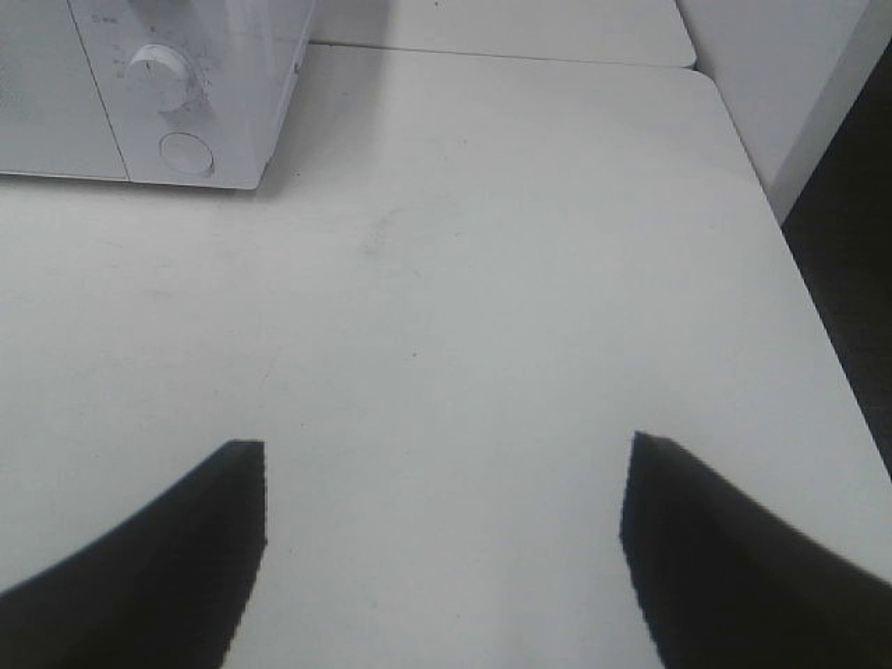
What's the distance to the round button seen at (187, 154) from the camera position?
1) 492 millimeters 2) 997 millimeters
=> 1
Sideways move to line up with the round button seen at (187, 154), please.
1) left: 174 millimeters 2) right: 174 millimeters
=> 1
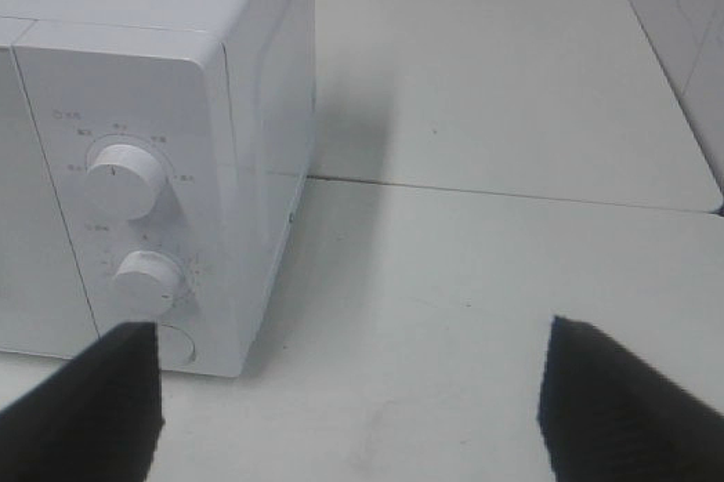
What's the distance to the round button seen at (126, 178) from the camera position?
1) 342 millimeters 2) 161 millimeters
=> 1
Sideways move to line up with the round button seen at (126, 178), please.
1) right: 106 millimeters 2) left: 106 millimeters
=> 2
